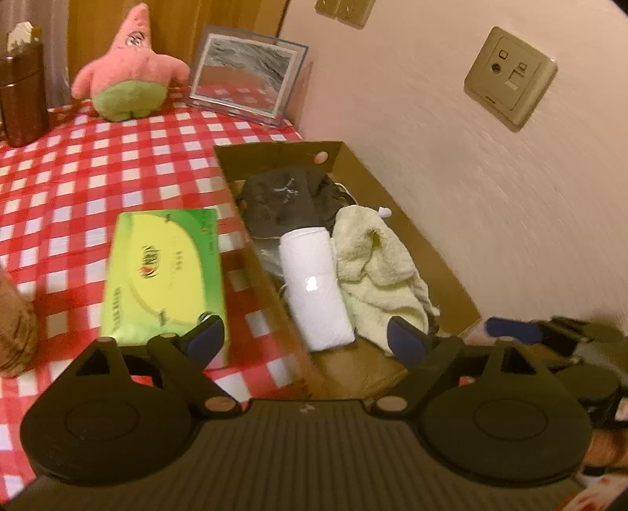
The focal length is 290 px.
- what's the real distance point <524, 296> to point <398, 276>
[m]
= 0.14
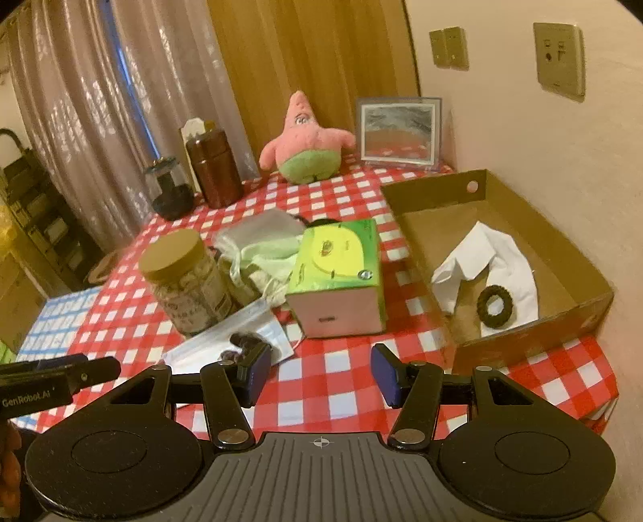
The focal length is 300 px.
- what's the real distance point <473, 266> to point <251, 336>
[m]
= 0.30
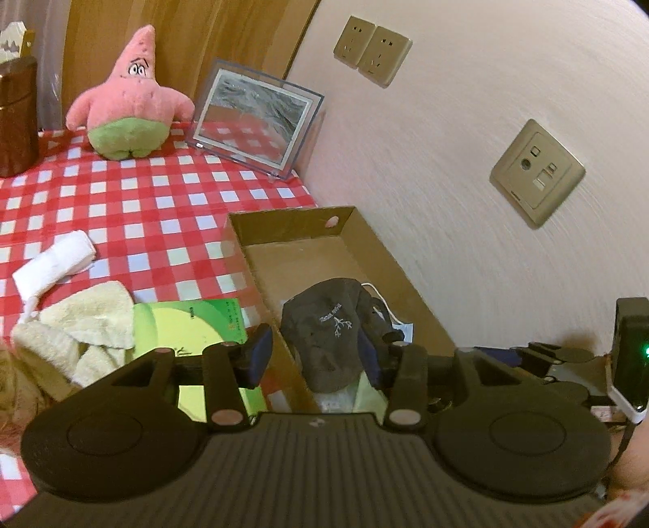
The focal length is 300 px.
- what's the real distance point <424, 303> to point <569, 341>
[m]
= 0.21
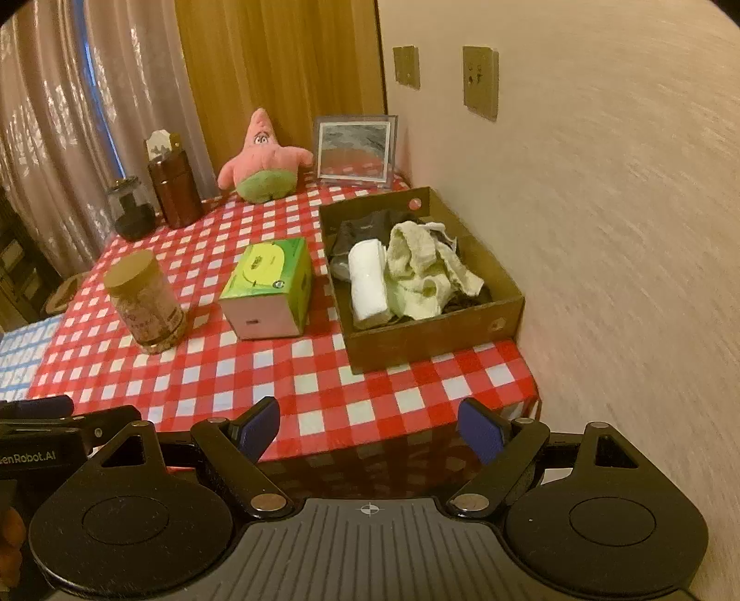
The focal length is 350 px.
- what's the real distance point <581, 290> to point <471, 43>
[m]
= 0.32
